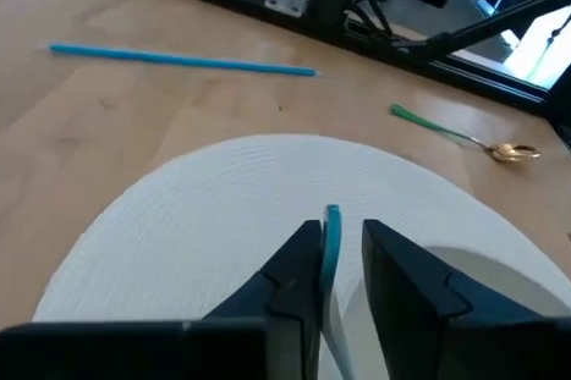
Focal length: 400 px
Input: Would the spoon at (504, 152) have to move leftward in the image to sit directly above or below the blue straw-like stick at (70, 49)?
[A] yes
[B] no
Output: [A] yes
Input: If tape were laid horizontally from the left edge of the picture, which would it reach using less tape, the spoon at (504, 152) or the green handle at (399, 110)?
[A] the green handle
[B] the spoon
Output: [A] the green handle
Input: Suppose the green handle at (399, 110) gets towed away from the blue straw-like stick at (70, 49). Which side of the green handle at (399, 110) is at the front, left or right?
[A] right
[B] left
Output: [A] right
